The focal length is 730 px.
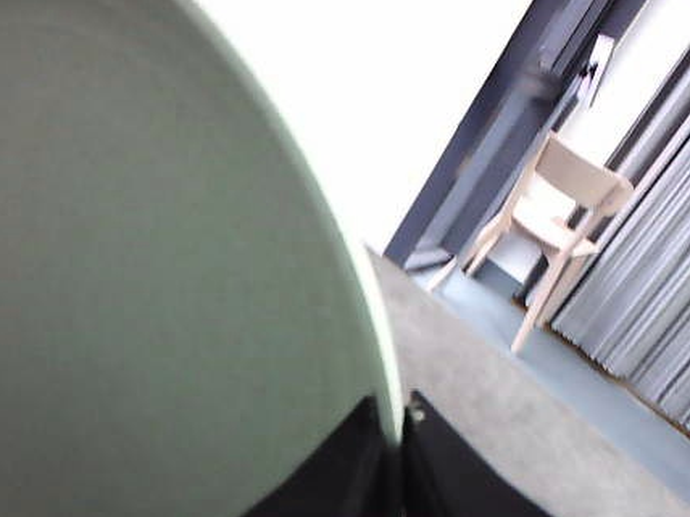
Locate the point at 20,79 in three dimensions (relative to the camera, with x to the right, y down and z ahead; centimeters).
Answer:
(-6.5, -3.6, 15.3)

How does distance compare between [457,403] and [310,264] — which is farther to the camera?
[457,403]

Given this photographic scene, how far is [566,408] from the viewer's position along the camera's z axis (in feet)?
2.918

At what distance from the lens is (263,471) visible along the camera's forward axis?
0.164 meters

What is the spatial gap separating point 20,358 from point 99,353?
0.082 feet

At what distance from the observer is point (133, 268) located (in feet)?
0.533

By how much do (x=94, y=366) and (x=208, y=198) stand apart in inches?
2.32

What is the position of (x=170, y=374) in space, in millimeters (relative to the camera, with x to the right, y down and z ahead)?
(-40, 26, 169)

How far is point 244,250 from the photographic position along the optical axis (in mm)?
148

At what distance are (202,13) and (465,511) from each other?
0.076 metres

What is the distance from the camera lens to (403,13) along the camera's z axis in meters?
1.140

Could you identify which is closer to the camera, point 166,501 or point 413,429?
point 413,429

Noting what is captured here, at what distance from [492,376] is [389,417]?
77.1cm

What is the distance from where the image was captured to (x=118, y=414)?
180 mm

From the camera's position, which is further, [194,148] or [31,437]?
[31,437]

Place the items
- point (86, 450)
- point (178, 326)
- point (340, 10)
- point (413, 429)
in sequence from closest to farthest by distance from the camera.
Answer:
1. point (413, 429)
2. point (178, 326)
3. point (86, 450)
4. point (340, 10)

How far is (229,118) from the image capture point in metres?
0.138

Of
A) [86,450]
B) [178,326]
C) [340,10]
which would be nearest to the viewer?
[178,326]

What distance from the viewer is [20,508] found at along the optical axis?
0.202m

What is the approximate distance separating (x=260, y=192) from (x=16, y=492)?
0.120 meters

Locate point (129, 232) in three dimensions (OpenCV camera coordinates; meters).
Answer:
(-0.045, -0.005, 0.159)

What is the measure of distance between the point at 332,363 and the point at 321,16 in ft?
2.955

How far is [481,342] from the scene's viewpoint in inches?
36.37
